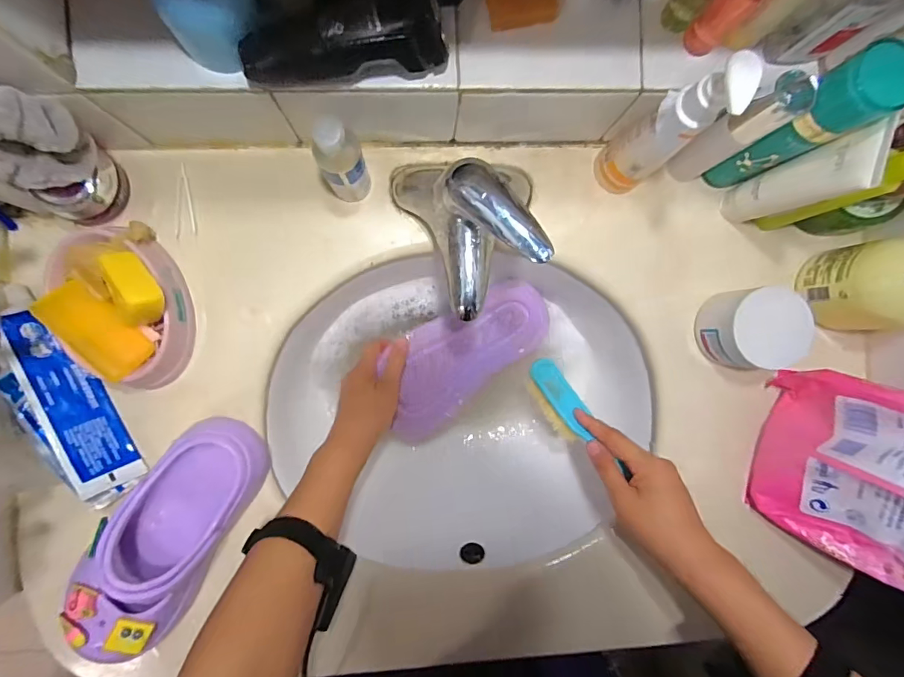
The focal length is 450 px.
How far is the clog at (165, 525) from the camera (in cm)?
40.9
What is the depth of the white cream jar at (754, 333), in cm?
44.7
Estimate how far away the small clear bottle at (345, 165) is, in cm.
39.3
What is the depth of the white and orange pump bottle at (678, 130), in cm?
38.2
